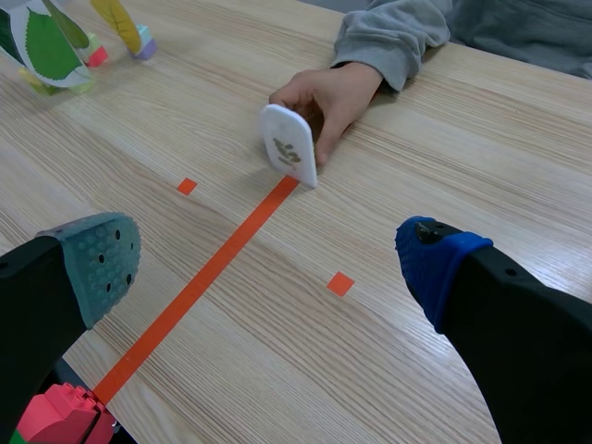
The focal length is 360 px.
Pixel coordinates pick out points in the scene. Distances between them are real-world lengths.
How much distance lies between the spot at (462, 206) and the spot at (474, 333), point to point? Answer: 31.0 centimetres
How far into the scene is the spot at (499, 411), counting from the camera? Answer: 8.1 centimetres
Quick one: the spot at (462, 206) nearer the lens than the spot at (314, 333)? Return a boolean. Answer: false
